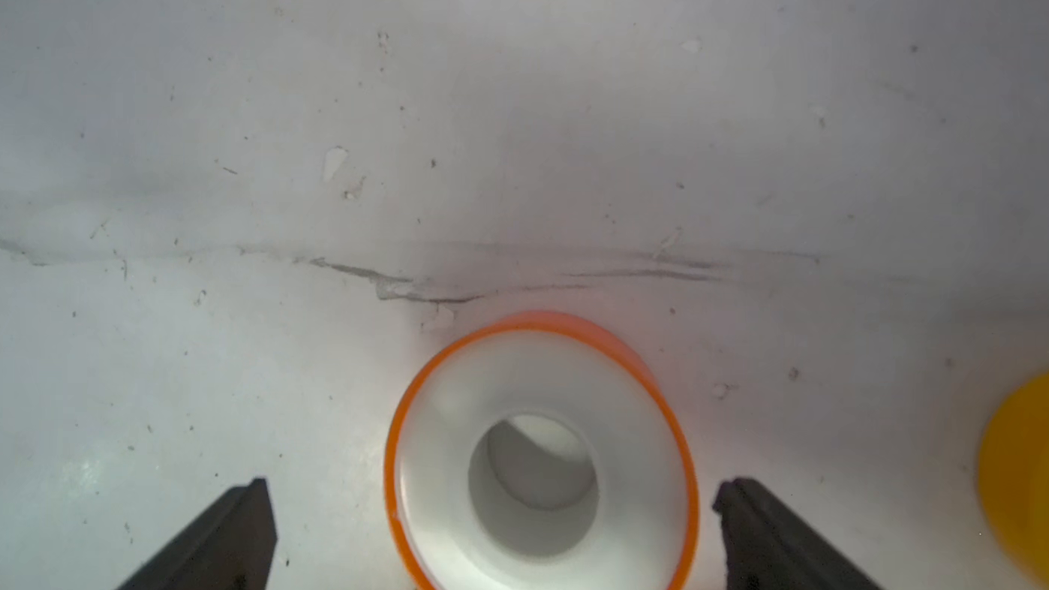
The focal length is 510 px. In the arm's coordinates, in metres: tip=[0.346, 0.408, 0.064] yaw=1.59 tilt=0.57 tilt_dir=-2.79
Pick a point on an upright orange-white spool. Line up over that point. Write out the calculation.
Upright orange-white spool: pixel (632, 486)
Spot straight below the gripper: (524, 430)
Error right in the image ≈ 0.028 m
Error up in the image ≈ -0.004 m
Image right, in the arm's axes = (cos(yaw), sin(yaw)) = (cos(1.59), sin(1.59)) = (-0.019, 1.000)
Image up, in the arm's axes = (-sin(yaw), cos(yaw)) = (-1.000, -0.019)
Move = error right · image right + error up · image up = 0.028 · (-0.019, 1.000) + (-0.004) · (-1.000, -0.019) = (0.003, 0.028) m
Goal = tip + move = (0.346, 0.408) + (0.003, 0.028) = (0.349, 0.436) m
Length of the move = √(0.003² + 0.028²) = 0.028 m
Already lined up (within 0.02 m)? 0.028 ≥ 0.02, so no
